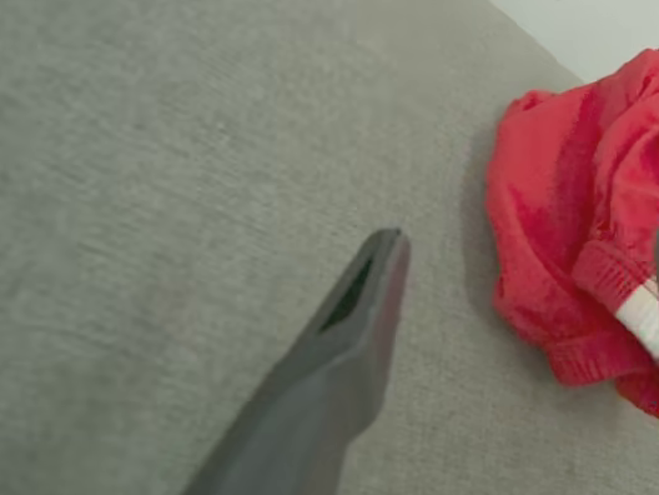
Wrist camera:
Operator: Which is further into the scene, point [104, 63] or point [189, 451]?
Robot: Point [104, 63].
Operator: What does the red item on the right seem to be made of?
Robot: It seems to be made of soft fabric.
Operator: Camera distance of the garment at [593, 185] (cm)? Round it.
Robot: Estimated at 21 centimeters.
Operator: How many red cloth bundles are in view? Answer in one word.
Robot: One
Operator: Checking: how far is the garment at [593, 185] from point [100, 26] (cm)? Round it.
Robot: About 16 centimeters.
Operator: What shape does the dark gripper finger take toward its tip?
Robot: It narrows toward a blunt, rounded tip.
